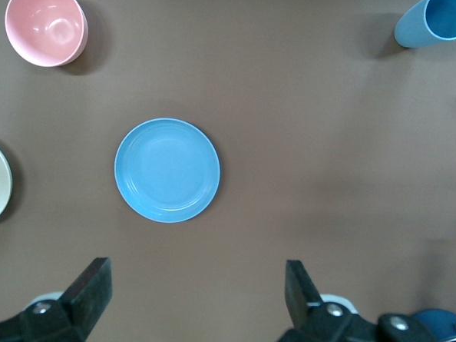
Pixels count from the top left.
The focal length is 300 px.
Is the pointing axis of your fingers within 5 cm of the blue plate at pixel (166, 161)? nope
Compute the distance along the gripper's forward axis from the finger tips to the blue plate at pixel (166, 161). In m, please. 0.414 m
